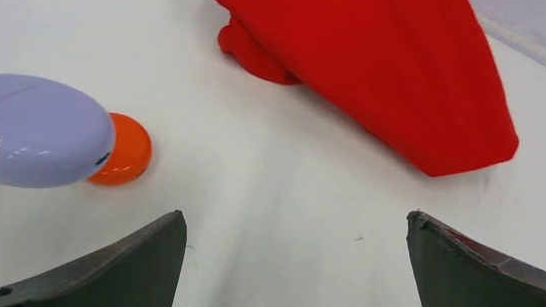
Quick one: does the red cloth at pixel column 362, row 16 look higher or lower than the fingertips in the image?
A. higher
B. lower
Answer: A.
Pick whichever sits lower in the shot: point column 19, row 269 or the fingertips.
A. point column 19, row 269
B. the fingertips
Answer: A.
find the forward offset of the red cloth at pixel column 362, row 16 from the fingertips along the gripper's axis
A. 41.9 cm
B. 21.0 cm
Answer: B.
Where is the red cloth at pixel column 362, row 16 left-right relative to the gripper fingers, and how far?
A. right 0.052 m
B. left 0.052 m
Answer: A.
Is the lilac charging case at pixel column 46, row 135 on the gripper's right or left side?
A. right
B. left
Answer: B.
